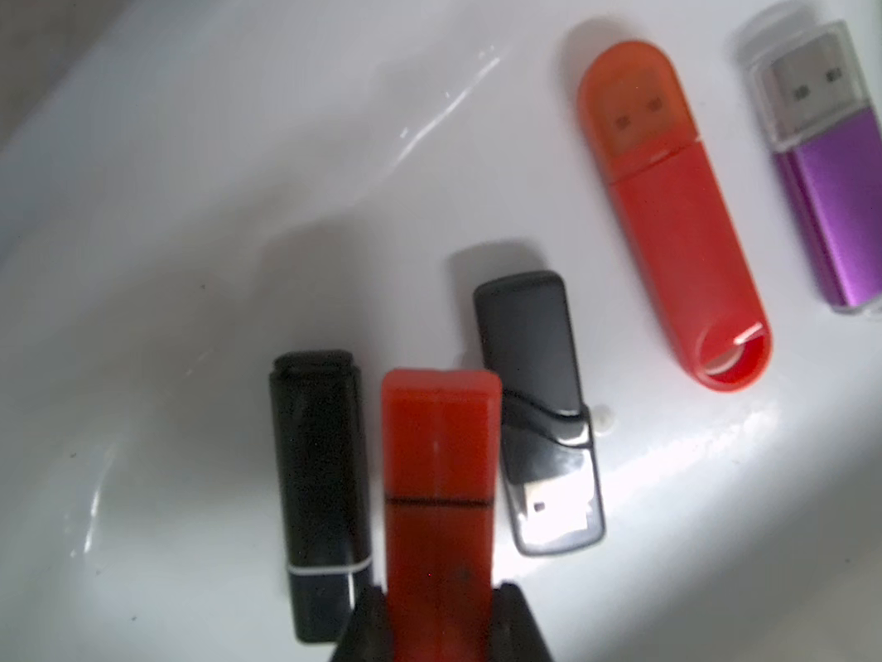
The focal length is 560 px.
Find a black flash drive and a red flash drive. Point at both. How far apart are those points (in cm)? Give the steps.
Black flash drive: pixel (520, 304), depth ≈ 10.5 cm
Red flash drive: pixel (636, 118), depth ≈ 9.9 cm
Difference across the image ≈ 3.7 cm
Depth difference = 10.5 - 9.9 = 0.6 cm
Straight-line distance = √(difference across the image² + depth difference²) = √(3.7² + 0.6²) = 3.7 cm
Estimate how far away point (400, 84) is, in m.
0.10
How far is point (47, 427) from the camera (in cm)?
11.8
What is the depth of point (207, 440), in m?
0.12
